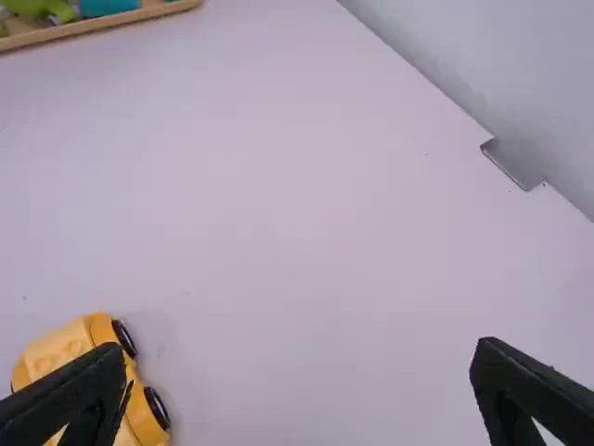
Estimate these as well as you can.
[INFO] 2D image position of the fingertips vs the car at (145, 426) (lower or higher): higher
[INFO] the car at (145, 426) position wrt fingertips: 83 millimetres left, then 108 millimetres down, then 57 millimetres forward
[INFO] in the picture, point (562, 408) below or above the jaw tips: below
